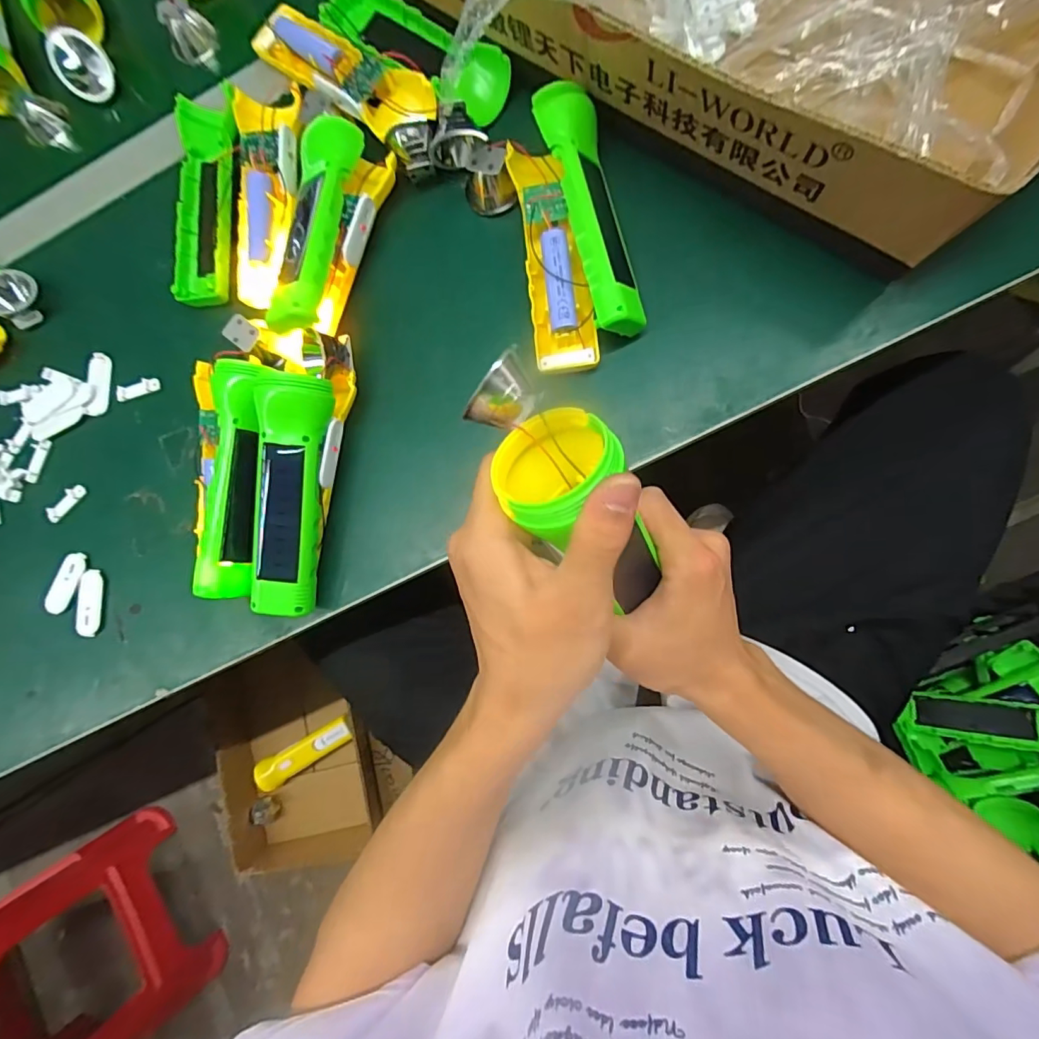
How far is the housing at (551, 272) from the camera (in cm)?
34.1
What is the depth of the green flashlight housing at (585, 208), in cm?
33.3
